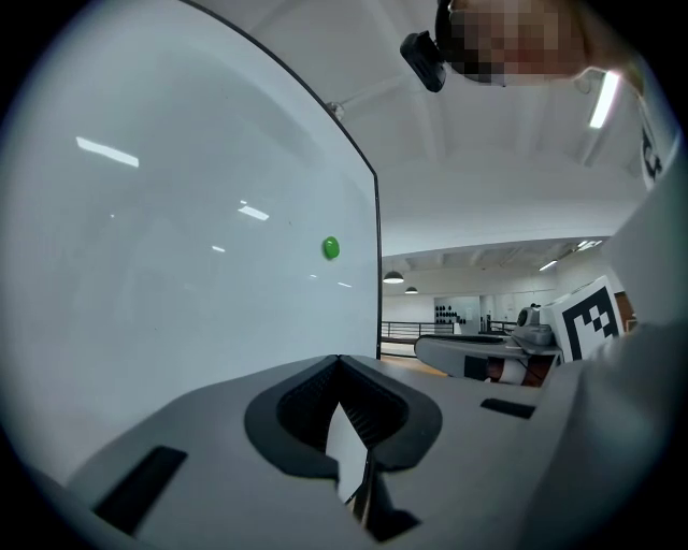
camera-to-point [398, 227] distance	2.5 m
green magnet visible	yes
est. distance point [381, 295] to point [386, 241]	2.3 m
